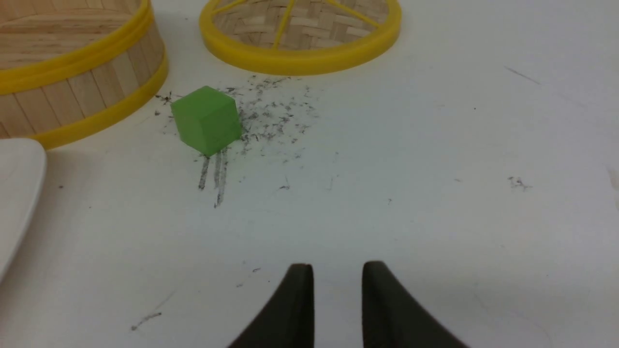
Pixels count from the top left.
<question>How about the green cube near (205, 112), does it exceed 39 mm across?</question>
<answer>yes</answer>
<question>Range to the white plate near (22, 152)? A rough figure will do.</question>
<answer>307 mm</answer>
